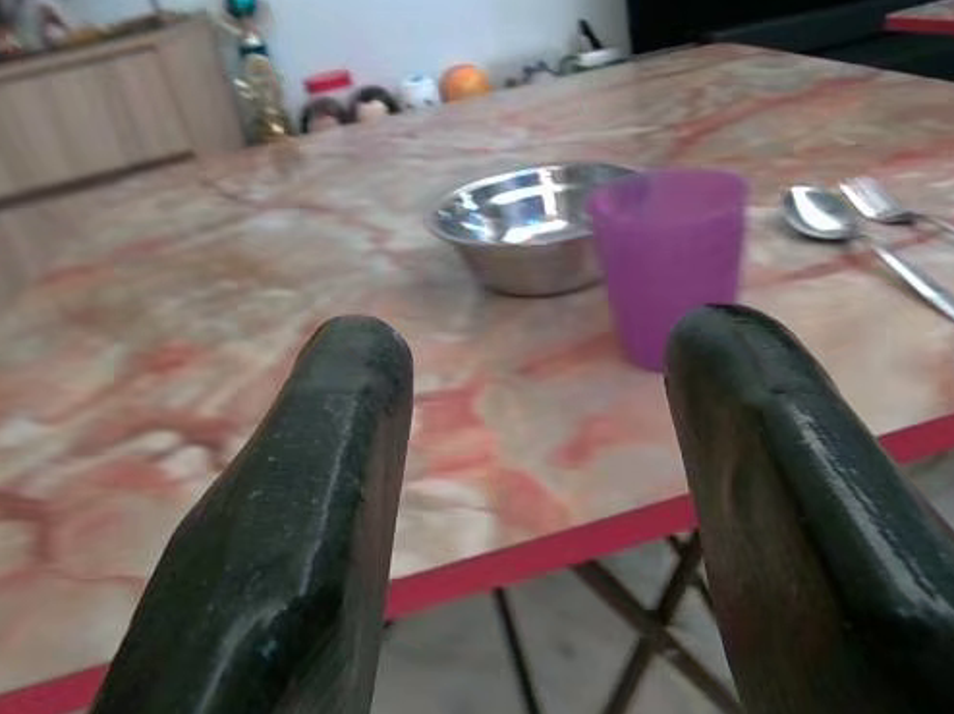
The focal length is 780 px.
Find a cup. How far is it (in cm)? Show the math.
Pixel: (688, 247)
Edge pixels: (605, 270), (738, 270)
Span in the image = 738 - 605 = 133 px
True span ~ 5.9 cm
Depth = focal length * true span / span in the image = 780 * 5.9 / 133 = 34.6 cm
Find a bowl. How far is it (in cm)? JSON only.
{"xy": [516, 224], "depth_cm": 52.9}
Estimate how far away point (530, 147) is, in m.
0.788
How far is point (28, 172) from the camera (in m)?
1.089
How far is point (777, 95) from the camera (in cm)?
80.1
